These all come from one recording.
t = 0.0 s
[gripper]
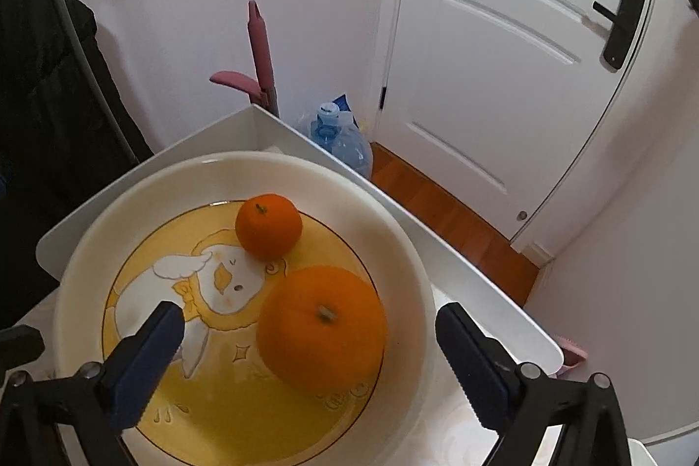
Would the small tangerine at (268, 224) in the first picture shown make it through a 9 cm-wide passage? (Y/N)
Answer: Y
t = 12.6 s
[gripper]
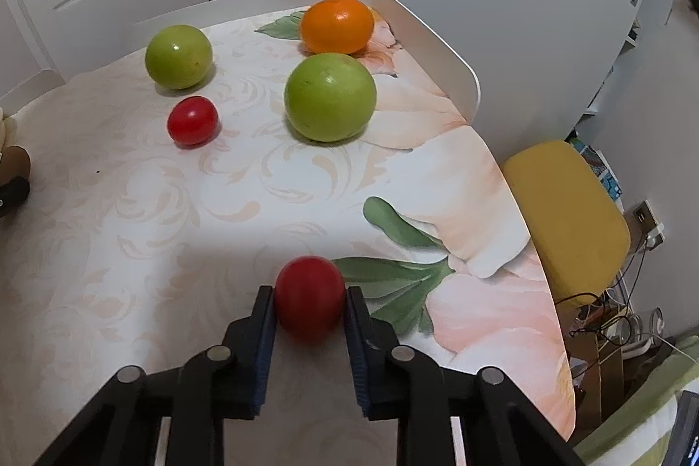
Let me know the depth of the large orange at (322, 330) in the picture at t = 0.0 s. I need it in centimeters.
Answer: 10.4
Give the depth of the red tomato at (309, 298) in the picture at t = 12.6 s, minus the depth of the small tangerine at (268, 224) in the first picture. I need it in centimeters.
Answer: -4.4
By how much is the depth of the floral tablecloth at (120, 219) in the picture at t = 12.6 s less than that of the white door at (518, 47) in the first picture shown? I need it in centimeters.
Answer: 44.5
